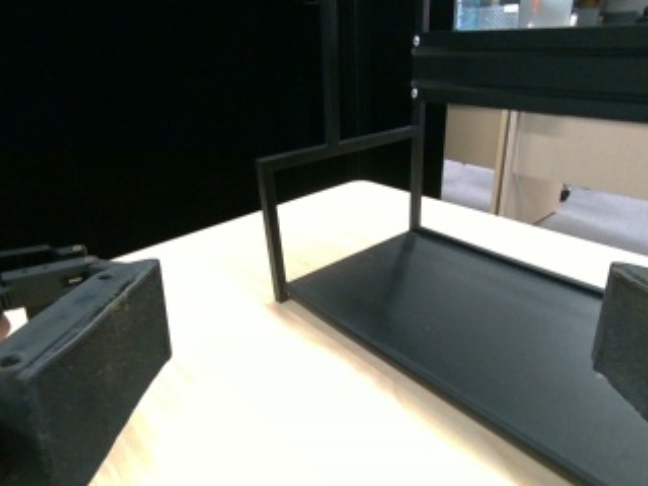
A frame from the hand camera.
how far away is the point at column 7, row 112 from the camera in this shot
~108.0 cm
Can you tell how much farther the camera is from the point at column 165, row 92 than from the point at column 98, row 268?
~103.5 cm
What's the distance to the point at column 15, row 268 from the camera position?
~26.5 cm
